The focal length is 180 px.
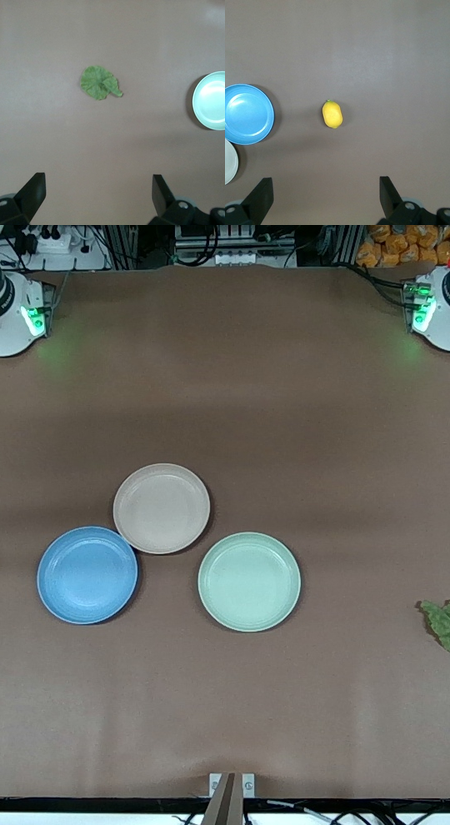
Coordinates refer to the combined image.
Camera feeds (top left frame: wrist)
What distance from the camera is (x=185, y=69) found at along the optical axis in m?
0.627

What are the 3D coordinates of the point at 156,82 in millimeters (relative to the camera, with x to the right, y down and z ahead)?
(152, -104, 625)

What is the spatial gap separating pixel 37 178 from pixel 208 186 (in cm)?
69.3

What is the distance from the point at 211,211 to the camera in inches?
3.90

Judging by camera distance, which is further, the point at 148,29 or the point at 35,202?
the point at 148,29

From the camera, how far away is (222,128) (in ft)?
2.037

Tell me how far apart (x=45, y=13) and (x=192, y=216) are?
68.4 cm

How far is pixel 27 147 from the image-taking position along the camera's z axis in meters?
0.620

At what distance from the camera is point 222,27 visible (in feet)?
2.048

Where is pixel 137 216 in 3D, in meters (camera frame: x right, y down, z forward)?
(0.090, 0.377, 0.649)

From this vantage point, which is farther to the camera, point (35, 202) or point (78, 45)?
point (78, 45)

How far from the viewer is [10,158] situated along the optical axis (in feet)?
2.032

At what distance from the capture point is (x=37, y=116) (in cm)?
61.5

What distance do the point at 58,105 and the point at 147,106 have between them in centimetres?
30.3

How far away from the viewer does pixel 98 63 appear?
0.614 metres

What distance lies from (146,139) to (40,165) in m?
0.379
